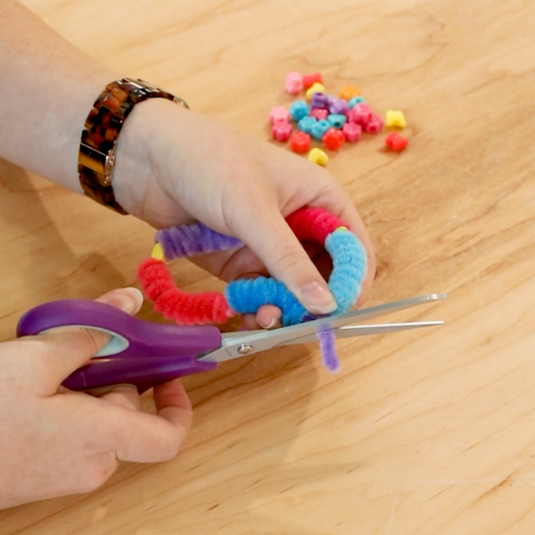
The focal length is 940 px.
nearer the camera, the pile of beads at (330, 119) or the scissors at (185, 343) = scissors
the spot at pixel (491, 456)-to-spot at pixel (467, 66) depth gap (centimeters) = 13.2
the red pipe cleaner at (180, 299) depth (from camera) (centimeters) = 44.5
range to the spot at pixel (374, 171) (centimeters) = 53.2
